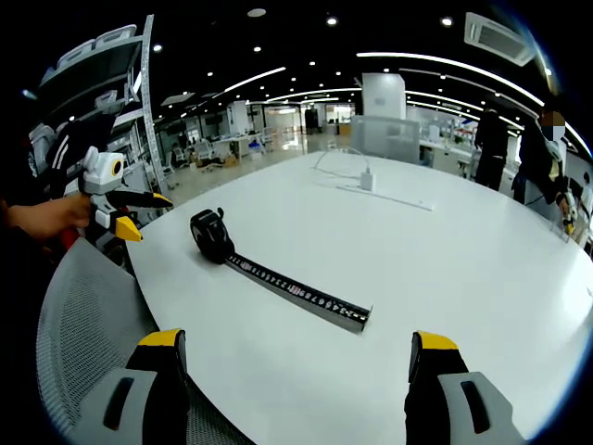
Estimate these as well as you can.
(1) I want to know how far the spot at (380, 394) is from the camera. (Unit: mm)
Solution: Roughly 137 millimeters from the viewpoint.
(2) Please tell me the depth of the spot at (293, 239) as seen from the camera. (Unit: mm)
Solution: That's 372 millimeters.
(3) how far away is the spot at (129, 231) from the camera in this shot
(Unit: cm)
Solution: 17.1 centimeters.
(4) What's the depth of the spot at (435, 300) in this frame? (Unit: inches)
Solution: The camera is 8.7 inches from the spot at (435, 300).
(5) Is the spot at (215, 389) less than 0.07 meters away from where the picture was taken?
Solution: No.
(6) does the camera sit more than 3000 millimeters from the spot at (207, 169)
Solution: Yes.
